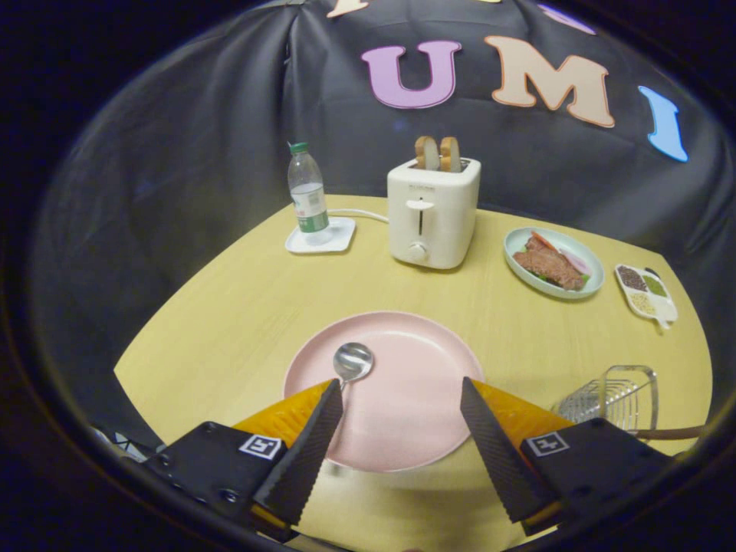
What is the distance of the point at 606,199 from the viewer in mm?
420

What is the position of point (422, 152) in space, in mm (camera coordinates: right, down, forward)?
(79, -231, 356)

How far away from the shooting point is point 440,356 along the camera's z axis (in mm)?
267

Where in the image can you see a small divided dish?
(645, 294)

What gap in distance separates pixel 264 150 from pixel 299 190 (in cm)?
51.4

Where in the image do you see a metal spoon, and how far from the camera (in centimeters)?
[354, 363], 26.7 centimeters

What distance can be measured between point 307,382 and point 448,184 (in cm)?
32.6

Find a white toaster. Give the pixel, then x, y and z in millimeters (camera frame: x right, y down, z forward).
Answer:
(434,214), at (89, -99, 330)

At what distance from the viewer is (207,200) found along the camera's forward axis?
692 mm

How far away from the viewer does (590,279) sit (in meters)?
0.319

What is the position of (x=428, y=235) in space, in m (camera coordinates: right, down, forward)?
(0.088, -0.069, 0.358)

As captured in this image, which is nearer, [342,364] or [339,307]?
[342,364]

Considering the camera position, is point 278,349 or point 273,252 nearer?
point 278,349

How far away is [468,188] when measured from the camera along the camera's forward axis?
0.301 metres

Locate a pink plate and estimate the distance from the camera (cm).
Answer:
(409, 368), 26.2 cm

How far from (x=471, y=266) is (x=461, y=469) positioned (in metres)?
0.353

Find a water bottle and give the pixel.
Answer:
(307, 192)

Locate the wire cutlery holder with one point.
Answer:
(612, 399)

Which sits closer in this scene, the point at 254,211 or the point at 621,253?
the point at 621,253

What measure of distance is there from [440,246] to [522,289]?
0.509 feet

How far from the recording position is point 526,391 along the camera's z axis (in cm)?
21.3

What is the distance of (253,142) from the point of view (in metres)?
0.681

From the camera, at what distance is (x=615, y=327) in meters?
0.237
